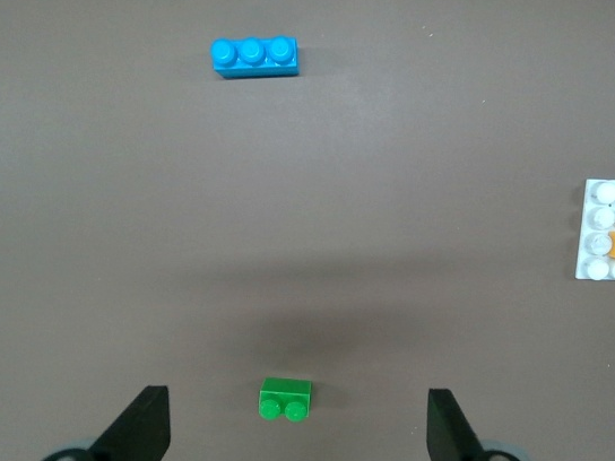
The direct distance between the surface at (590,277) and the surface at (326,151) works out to 36.9 centimetres.
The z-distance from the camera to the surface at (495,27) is 50.6 centimetres.
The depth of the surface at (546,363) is 55.8 centimetres.
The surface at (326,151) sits 53.8 centimetres from the camera.
